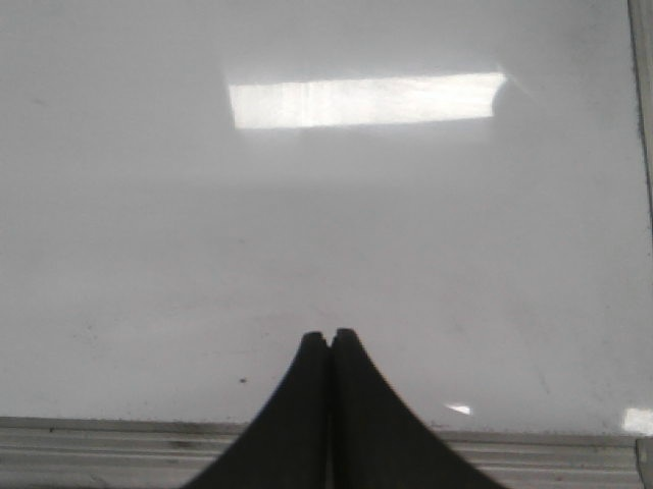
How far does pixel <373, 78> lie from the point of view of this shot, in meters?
0.165m
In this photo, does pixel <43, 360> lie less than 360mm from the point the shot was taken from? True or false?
true
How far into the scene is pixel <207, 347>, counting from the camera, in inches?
6.2in
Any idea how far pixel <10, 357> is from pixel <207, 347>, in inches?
2.4in
